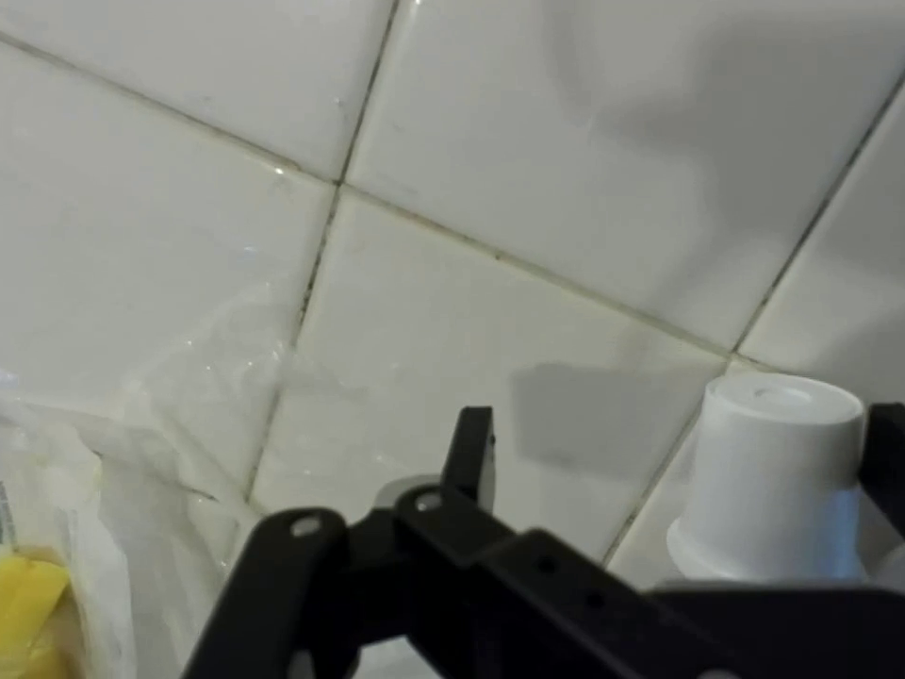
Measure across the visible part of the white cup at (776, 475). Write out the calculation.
Physical size ~ 3.8 cm
Endpoints: (690, 474), (857, 477)
Apparent size = sqrt((857 - 690)**2 + (477 - 474)**2) = 167 px
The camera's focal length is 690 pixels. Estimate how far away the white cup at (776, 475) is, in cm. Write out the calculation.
Distance = focal length * physical size / apparent size = 690 * 3.8 / 167 = 15.7 cm
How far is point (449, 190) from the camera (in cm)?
17.0
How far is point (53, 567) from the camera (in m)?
0.230
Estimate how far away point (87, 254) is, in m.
0.185
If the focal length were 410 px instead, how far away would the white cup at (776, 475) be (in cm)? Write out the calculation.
Distance = focal length * physical size / apparent size = 410 * 3.8 / 167 = 9.3 cm
